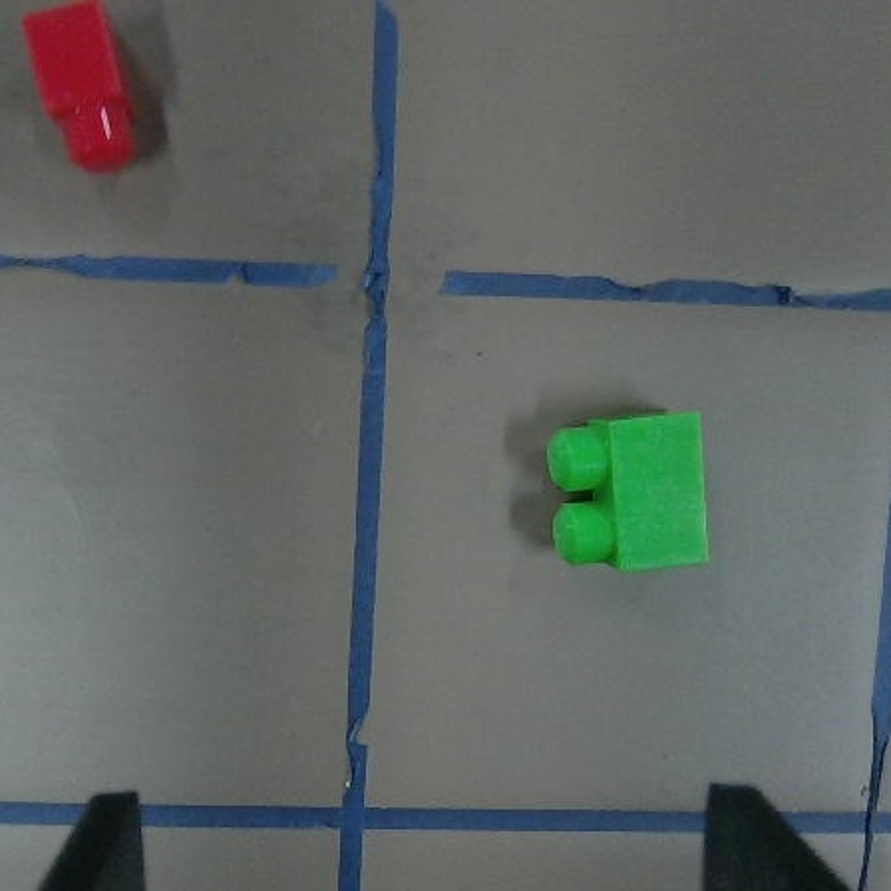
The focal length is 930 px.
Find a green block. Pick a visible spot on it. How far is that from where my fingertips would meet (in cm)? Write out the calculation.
Where the fingertips would meet: pixel (418, 810), depth ≈ 16.0 cm
Green block: pixel (635, 468), depth ≈ 37.6 cm
Forward = object depth - fingertip depth = 37.6 - 16.0 = 21.6 cm
Right of the fingertips ≈ 10.4 cm
Down from the fingertips ≈ -6.1 cm
Straight-line distance = √(forward² + right² + down²) = √(21.6² + 10.4² + (-6.1)²) = 24.7 cm
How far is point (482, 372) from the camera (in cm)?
40.5
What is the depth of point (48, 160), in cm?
39.1
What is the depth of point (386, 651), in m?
0.414
